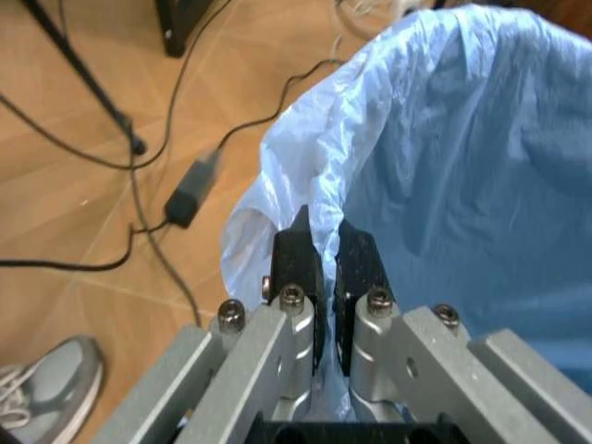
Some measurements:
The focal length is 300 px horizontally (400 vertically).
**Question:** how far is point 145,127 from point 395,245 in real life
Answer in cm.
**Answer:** Roughly 77.8 cm.

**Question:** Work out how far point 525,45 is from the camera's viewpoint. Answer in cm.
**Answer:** Roughly 13.4 cm.

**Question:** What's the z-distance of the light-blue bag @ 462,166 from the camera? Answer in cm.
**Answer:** Roughly 17.6 cm.

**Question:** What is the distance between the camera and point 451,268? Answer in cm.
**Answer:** Roughly 20.7 cm.

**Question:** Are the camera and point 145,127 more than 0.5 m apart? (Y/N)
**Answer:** Y.

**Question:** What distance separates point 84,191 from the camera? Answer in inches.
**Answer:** Roughly 26.7 in.

